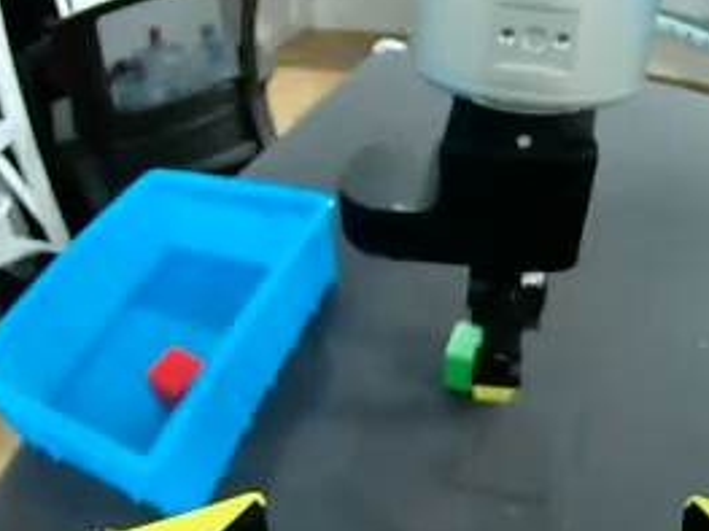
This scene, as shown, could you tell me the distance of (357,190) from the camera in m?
0.26

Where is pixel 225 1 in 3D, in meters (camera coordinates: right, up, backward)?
(-0.279, 0.523, -1.039)

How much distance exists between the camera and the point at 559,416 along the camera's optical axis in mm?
321

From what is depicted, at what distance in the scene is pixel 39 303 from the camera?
1.126 ft

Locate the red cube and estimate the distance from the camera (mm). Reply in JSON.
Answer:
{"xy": [168, 373], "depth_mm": 332}

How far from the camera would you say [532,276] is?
0.817 feet

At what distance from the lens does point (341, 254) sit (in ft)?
1.50

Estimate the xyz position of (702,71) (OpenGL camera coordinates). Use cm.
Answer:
(180.5, 108.9, -251.2)

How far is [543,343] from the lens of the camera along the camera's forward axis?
368 millimetres

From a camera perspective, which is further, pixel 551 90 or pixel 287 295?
pixel 287 295

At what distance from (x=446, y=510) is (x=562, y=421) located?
9.3 cm

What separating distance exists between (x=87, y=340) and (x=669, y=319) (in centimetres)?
43.6

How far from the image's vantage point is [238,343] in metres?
0.29

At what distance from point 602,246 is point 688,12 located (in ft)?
8.96

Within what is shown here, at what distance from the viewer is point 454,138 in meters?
0.22

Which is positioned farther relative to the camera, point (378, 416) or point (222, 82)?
point (222, 82)

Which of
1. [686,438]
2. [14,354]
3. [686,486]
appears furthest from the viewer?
[14,354]

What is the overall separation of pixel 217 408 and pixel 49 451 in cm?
13.4
